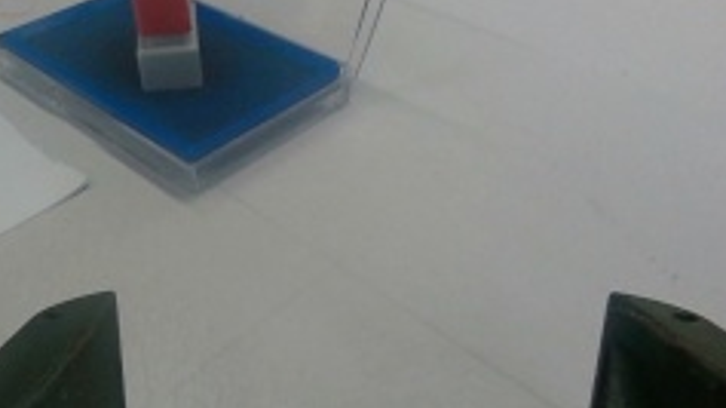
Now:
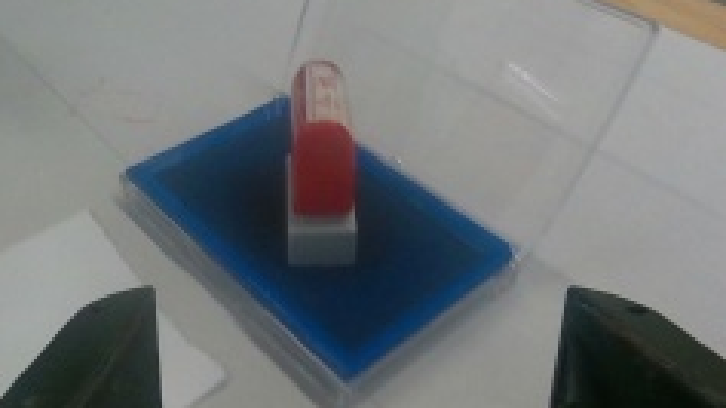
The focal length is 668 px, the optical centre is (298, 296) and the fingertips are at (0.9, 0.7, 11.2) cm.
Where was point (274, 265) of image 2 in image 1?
[129, 91]
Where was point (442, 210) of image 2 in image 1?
[279, 43]
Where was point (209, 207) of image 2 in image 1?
[73, 59]
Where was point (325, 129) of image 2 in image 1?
out of view
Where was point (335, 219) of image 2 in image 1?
[178, 39]
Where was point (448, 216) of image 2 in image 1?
[284, 47]
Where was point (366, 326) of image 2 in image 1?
[210, 125]
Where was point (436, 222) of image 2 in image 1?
[274, 52]
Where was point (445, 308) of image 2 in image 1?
[279, 108]
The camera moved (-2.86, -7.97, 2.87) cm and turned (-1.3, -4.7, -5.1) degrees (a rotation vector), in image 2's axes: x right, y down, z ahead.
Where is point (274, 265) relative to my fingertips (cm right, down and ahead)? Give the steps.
Same point in image 1: (129, 91)
Lens distortion: small
Without the rotation = (129, 91) rotated by (1.3, 4.7, 5.1) degrees = (204, 66)
Parallax in y = 66 - 265 = -199 px
Pixels from centre = 66 - 296 = -230 px
Depth = (focal length * move down - pixels from centre * move ahead) / parallax = (668 * (-7.97) - (-230) * 2.87) / (-199) = (-5323.96 - (-660.1)) / (-199) = -4663.86 / (-199) = 23.4 cm
Right of the camera = (x - centre x) * depth / focal length = (274 - 298) * 23.4 / 668 = -0.8 cm
Down from the camera = (y - centre y) * depth / focal length = (265 - 296) * 23.4 / 668 = -1.1 cm
From the fingertips = (right, down, depth) - fingertips = (-0.8, -1.1, 23.4) - (0.9, 0.7, 11.2) = (-1.7, -1.8, 12.2) cm
Would closing now pinch that exact spot? no
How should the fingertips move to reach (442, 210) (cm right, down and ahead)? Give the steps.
Same point in image 1: (279, 43)
Lens distortion: small
Without the rotation = (279, 43) rotated by (1.3, 4.7, 5.1) degrees = (357, 27)
Parallax in y = 27 - 210 = -183 px
Pixels from centre = 27 - 296 = -269 px
Depth = (focal length * move down - pixels from centre * move ahead) / parallax = (668 * (-7.97) - (-269) * 2.87) / (-183) = (-5323.96 - (-772.03)) / (-183) = -4551.93 / (-183) = 24.9 cm
Right of the camera = (x - centre x) * depth / focal length = (442 - 298) * 24.9 / 668 = 5.4 cm
Down from the camera = (y - centre y) * depth / focal length = (210 - 296) * 24.9 / 668 = -3.2 cm
From the fingertips = (right, down, depth) - fingertips = (5.4, -3.2, 24.9) - (0.9, 0.7, 11.2) = (4.5, -3.9, 13.7) cm
Would closing now pinch that exact spot? no
